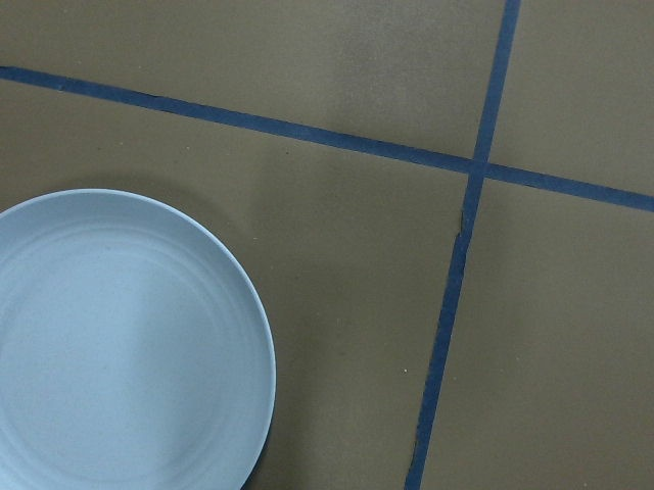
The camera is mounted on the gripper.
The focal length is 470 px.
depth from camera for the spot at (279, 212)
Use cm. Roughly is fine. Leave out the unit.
32
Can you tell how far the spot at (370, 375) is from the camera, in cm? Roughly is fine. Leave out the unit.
31
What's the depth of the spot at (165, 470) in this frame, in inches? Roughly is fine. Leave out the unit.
12
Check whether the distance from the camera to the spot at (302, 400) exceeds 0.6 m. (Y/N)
N
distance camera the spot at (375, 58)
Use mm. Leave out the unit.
320
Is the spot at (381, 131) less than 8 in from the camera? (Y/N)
N
